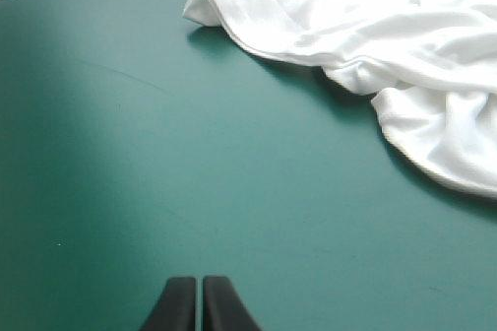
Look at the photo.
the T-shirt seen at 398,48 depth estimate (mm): 337
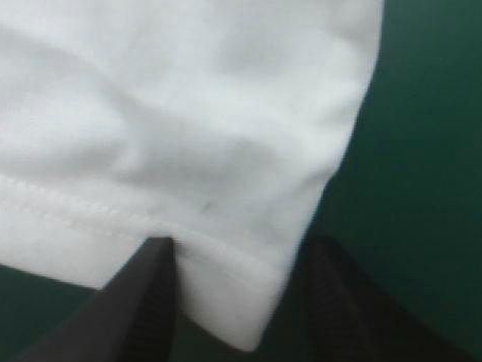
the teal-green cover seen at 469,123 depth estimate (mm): 102
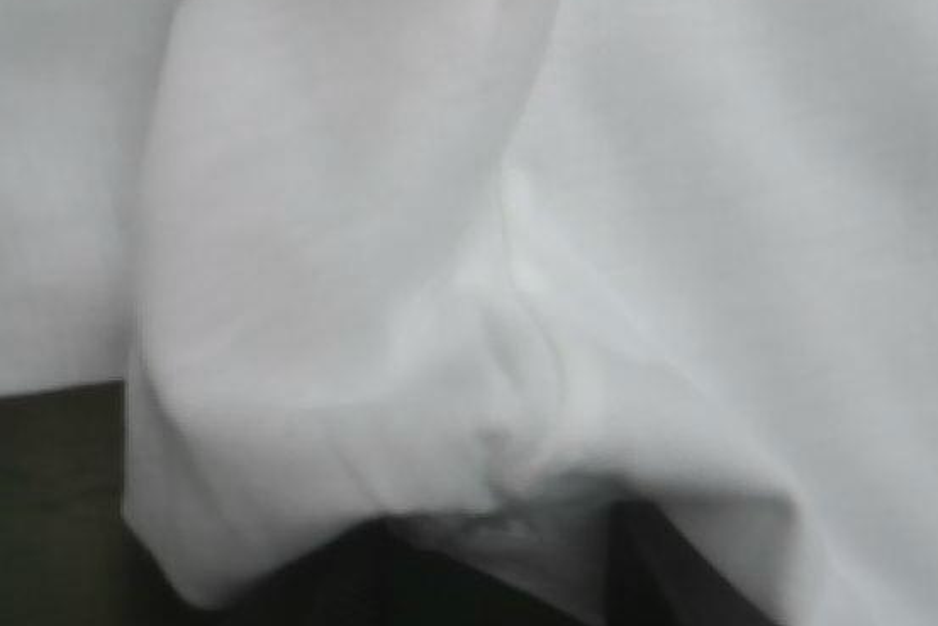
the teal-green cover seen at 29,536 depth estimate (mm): 111
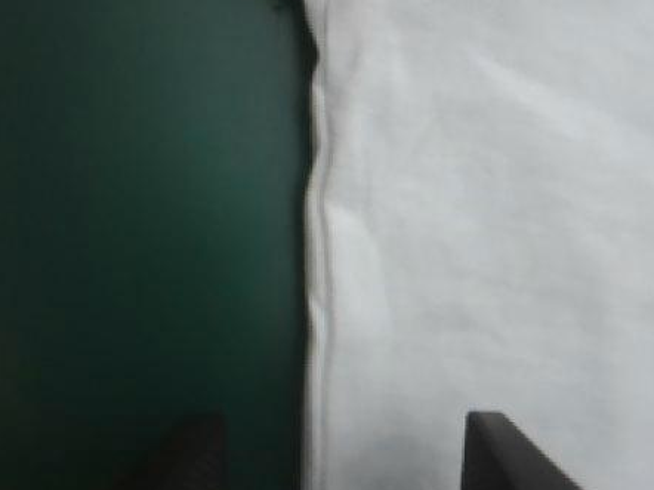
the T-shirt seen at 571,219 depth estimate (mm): 140
